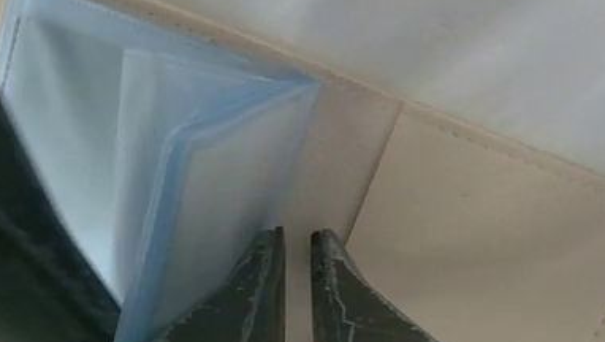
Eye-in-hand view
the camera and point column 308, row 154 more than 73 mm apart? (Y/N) Y
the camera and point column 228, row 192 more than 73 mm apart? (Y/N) Y
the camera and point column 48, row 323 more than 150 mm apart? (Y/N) N
